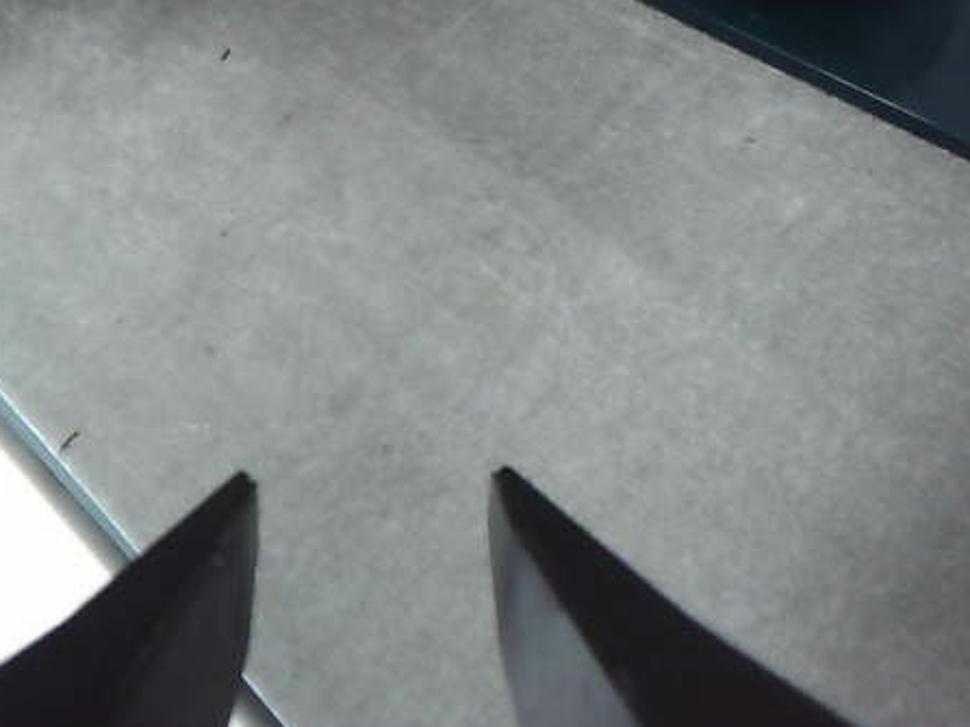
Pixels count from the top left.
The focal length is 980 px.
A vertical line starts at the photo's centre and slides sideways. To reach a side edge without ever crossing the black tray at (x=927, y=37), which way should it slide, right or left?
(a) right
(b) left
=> (b)
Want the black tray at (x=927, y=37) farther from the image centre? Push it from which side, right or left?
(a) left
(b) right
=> (a)
